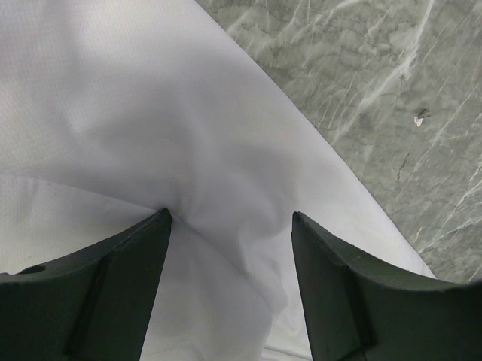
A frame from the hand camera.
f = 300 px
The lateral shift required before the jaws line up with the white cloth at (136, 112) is 4.1 centimetres left.
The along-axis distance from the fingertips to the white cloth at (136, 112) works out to 2.7 centimetres.
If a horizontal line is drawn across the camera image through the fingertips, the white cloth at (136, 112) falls above it.
